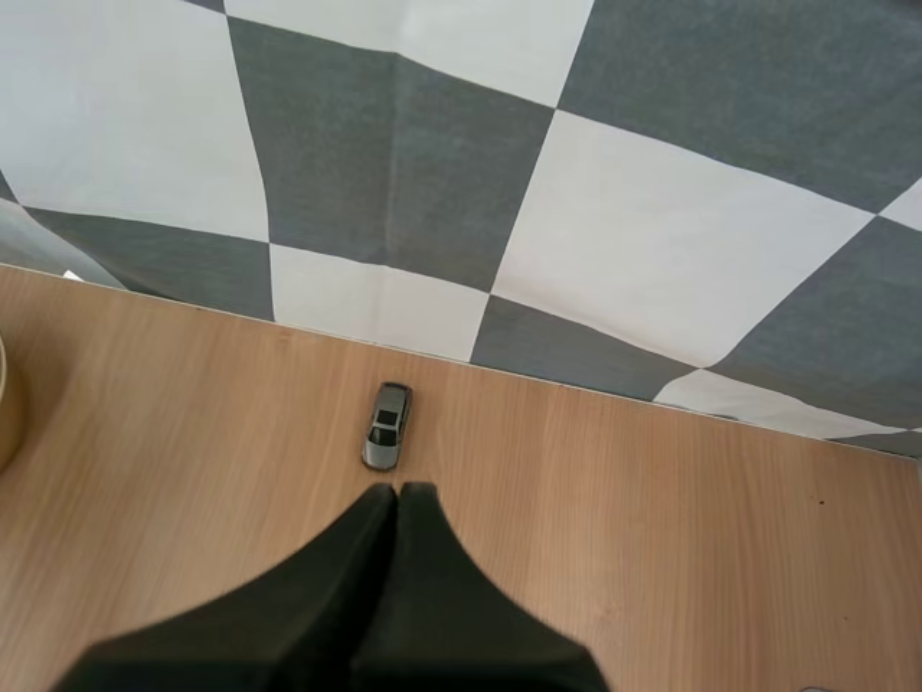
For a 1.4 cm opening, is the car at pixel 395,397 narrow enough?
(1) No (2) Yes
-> (1)
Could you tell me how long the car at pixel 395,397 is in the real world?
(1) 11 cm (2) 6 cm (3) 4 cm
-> (2)
